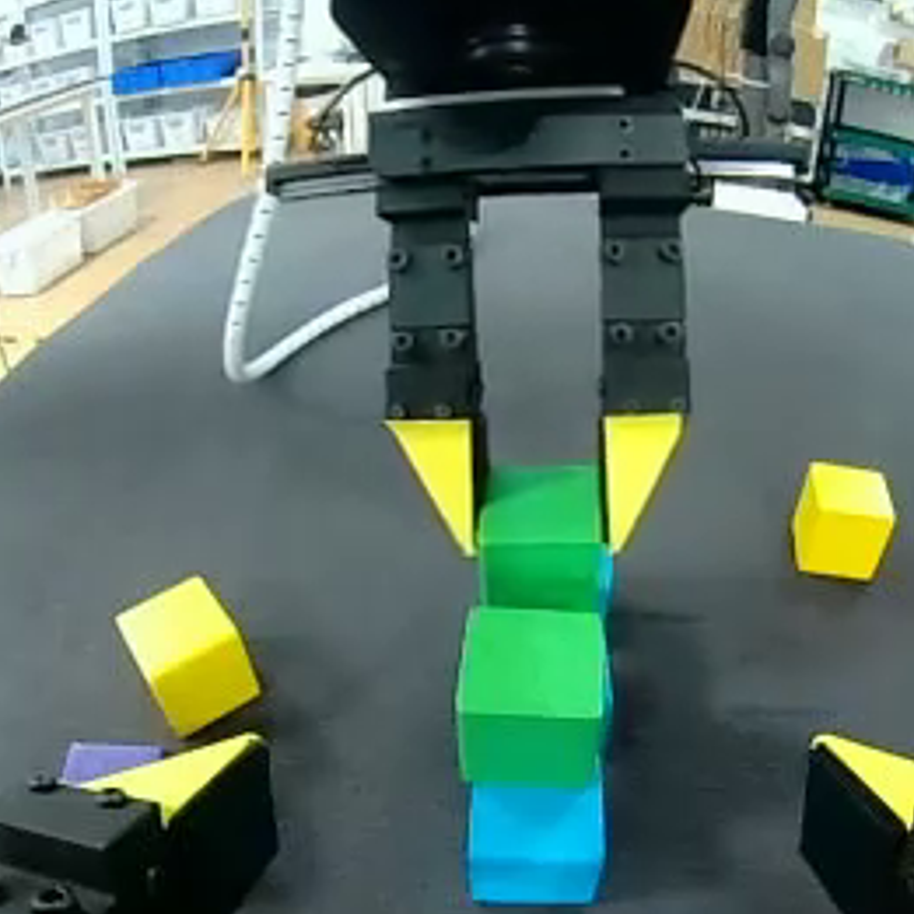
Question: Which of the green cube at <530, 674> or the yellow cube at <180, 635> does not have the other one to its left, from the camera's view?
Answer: the yellow cube

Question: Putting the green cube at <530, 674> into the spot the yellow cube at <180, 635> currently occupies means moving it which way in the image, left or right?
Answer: left

